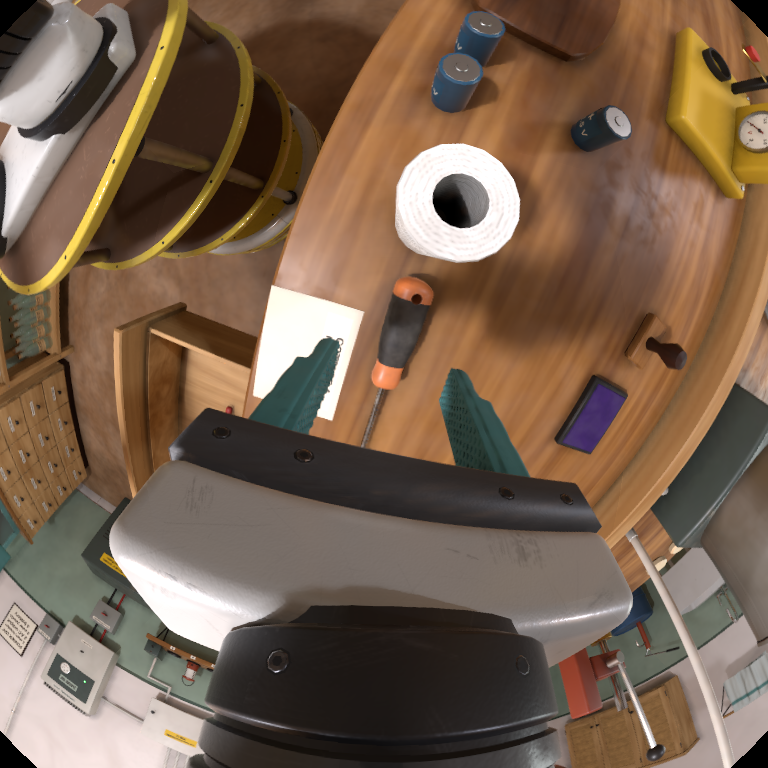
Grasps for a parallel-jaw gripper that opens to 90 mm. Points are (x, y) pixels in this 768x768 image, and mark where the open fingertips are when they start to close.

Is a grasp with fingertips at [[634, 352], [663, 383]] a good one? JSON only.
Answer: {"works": false, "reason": "slips"}

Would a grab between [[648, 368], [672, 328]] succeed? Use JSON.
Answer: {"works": true}

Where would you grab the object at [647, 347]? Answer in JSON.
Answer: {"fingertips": [[647, 367], [675, 334]]}

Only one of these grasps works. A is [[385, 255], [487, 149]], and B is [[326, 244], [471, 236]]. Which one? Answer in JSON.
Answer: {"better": "A", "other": "finger_hits_object"}

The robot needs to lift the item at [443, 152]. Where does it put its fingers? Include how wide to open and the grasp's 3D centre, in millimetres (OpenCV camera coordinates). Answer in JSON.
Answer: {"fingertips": [[403, 153], [492, 266]], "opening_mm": 83, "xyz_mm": [37, -98, 153]}

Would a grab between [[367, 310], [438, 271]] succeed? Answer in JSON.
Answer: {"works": false, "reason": "blocked"}

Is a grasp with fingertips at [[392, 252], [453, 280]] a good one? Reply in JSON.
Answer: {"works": false, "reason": "slips"}

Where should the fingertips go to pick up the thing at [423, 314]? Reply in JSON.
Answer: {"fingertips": [[369, 323], [428, 340]]}

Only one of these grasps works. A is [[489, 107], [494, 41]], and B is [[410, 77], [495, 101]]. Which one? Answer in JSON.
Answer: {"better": "B", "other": "slips"}

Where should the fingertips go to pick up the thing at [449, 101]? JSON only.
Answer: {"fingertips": [[421, 74], [486, 97]]}

